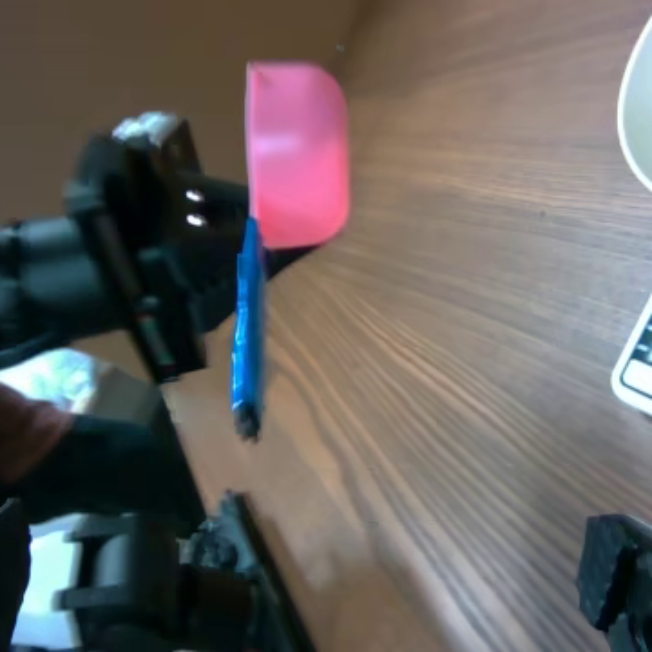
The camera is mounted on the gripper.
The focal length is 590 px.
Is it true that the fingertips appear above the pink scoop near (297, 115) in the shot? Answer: no
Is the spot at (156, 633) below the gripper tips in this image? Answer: yes
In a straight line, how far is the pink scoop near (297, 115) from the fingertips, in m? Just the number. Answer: 0.158
